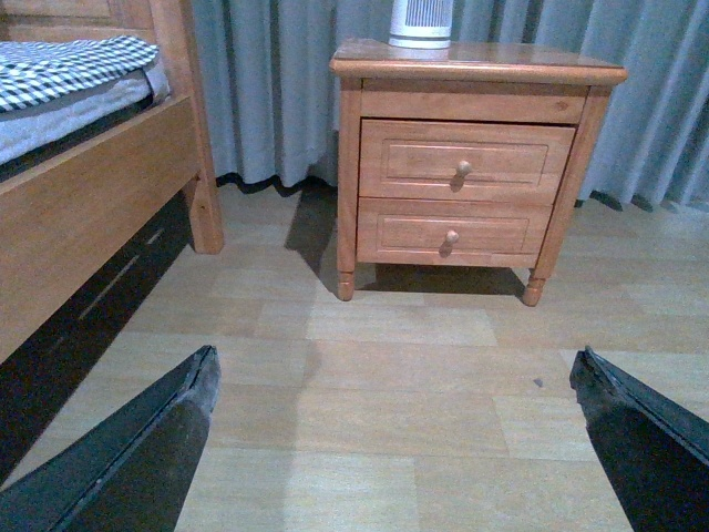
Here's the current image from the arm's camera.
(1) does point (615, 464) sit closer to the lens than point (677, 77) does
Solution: Yes
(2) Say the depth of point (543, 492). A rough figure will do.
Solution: Approx. 592 mm
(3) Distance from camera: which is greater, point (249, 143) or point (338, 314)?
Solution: Point (249, 143)
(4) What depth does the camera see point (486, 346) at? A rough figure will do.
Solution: Approx. 846 mm
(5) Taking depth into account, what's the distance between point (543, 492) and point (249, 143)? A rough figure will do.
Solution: Approx. 1058 mm
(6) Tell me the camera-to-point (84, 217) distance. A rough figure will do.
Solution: Approx. 573 mm
